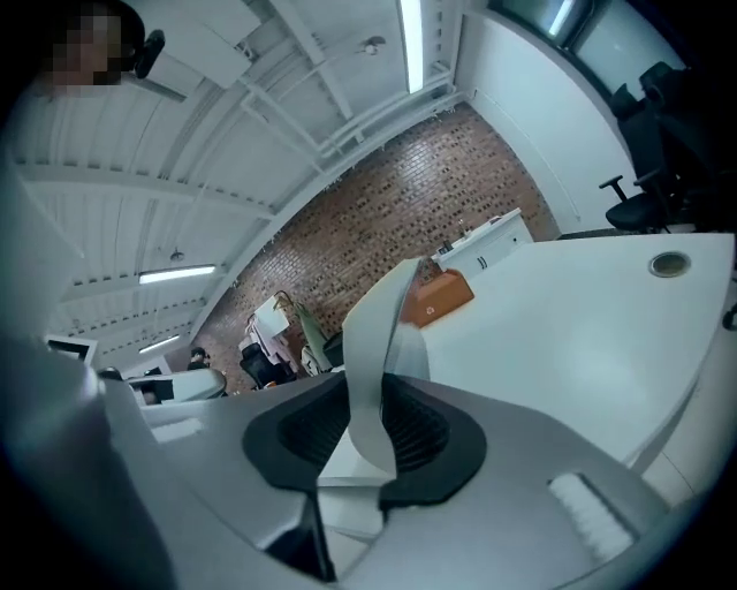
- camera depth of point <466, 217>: 186 centimetres
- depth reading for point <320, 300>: 250 centimetres
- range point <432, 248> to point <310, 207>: 179 centimetres
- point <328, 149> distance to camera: 177 centimetres
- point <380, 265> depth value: 221 centimetres
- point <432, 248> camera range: 202 centimetres
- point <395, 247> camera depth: 213 centimetres
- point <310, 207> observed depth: 231 centimetres
